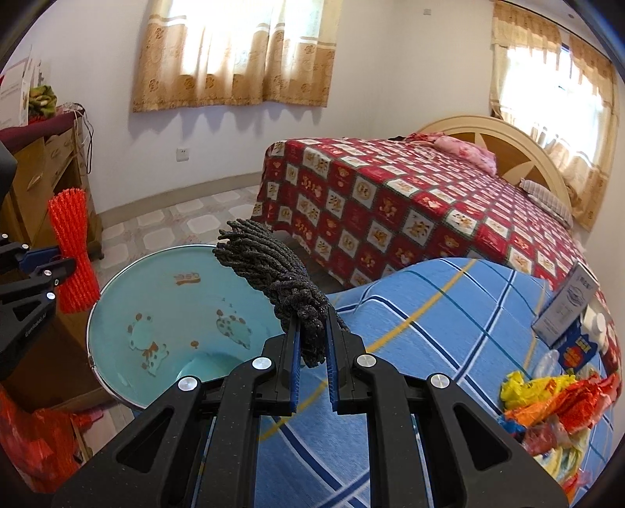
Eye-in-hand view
**Question:** Quick one: depth of the bin at (164, 312)? Roughly is fine.
**Answer:** 0.30 meters

**Question:** Quick one: depth of the point at (385, 133)? Roughly is fine.
**Answer:** 2.47 meters

**Question:** Quick one: depth of the point at (387, 148)? Roughly is fine.
**Answer:** 1.11 meters

**Question:** Quick one: depth of the point at (220, 94)? Roughly is fine.
**Answer:** 1.20 meters

**Question:** Quick one: depth of the point at (181, 267)? Roughly is fine.
**Answer:** 0.29 meters

